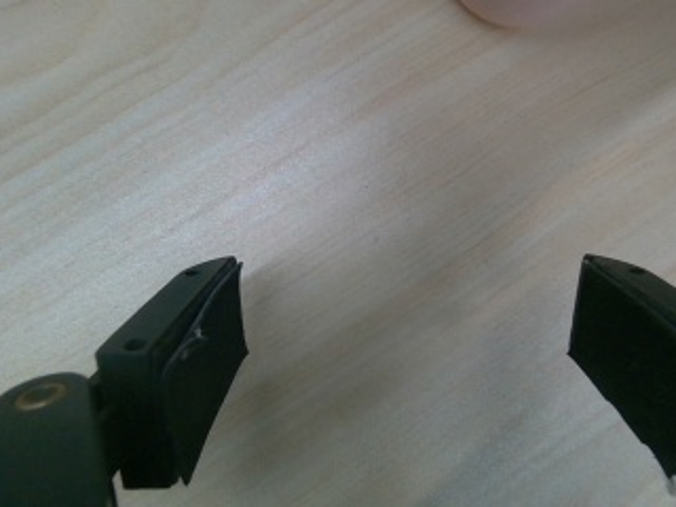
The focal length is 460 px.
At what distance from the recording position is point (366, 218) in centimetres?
12.1

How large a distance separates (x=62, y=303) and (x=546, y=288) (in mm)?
125

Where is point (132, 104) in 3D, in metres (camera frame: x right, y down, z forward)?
(-0.051, -0.037, 0.117)

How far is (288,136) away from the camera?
0.120m

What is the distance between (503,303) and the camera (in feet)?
0.406

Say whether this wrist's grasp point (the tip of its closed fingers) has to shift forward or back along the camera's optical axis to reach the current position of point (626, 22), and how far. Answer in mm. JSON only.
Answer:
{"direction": "forward", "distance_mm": 19}

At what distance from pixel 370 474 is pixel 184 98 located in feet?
0.353

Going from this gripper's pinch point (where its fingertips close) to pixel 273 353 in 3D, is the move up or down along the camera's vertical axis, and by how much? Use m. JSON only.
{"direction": "down", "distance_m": 0.018}

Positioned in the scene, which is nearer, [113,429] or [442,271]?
[113,429]

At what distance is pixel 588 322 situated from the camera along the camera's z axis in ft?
0.293

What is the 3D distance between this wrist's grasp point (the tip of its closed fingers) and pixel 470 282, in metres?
0.023

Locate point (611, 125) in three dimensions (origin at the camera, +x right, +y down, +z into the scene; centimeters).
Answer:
(8.0, -3.8, 13.0)

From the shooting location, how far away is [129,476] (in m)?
0.069

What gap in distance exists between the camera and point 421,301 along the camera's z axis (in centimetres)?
12.2

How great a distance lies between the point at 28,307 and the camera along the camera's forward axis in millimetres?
113

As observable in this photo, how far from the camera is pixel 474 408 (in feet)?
0.399

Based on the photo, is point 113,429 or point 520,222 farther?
point 520,222

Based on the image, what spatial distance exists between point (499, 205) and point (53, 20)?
0.123 meters

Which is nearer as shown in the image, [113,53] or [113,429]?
[113,429]

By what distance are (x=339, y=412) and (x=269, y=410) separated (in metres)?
0.018

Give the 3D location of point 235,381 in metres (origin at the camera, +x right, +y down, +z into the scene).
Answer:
(-0.025, 0.032, 0.116)

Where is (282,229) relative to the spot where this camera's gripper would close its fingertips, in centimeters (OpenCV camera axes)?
(-3.0, -1.4, 0.6)

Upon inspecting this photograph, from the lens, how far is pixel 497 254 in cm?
12.4

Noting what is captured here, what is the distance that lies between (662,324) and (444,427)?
0.066 m

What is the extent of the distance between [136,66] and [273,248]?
5.7 cm
